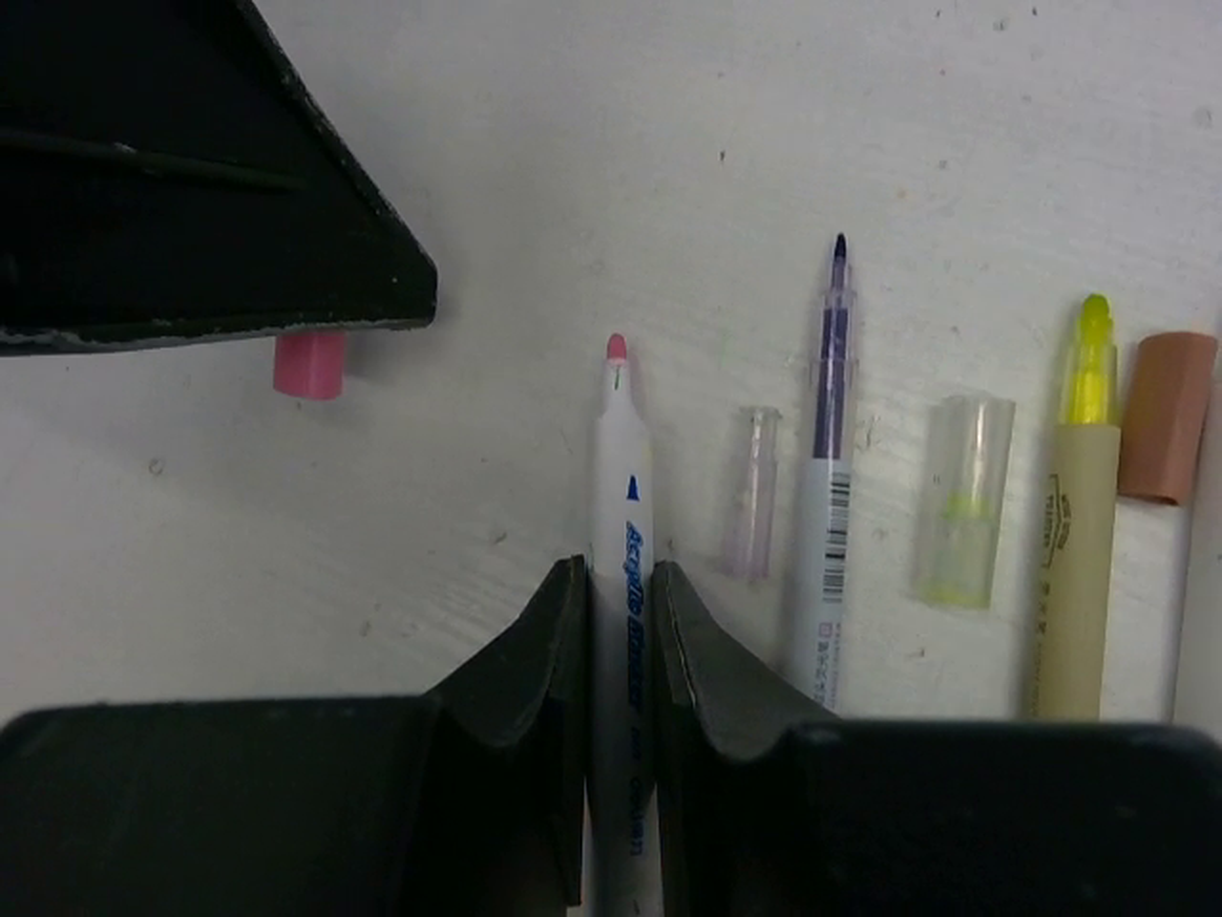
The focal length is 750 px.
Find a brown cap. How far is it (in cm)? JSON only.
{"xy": [1165, 417], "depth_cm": 13.1}
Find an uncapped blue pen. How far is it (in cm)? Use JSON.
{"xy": [827, 440], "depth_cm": 14.5}
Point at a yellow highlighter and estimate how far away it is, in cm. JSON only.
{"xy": [1081, 516], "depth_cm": 13.1}
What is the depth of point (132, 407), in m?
0.18
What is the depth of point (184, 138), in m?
0.10
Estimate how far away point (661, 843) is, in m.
0.12
